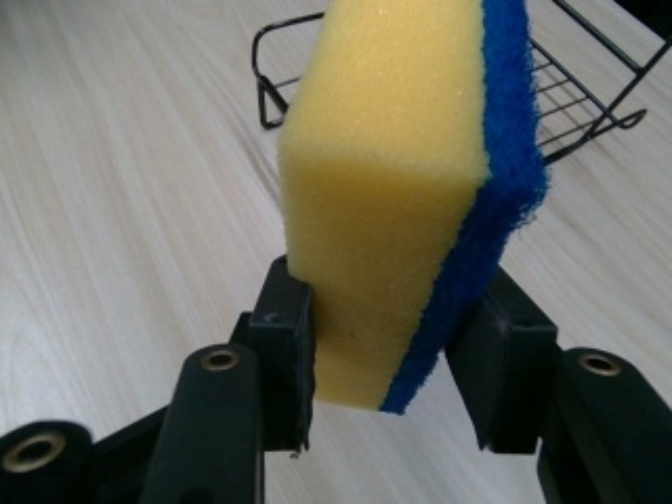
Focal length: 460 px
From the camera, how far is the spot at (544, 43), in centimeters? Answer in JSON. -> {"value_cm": 38.9}
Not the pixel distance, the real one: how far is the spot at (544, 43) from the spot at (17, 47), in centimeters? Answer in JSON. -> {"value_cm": 40.7}
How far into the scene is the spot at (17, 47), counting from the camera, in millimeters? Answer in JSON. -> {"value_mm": 310}
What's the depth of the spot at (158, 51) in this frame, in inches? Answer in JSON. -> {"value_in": 12.7}
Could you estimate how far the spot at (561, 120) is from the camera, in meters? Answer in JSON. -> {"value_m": 0.341}
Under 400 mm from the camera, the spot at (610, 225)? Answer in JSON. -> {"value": true}
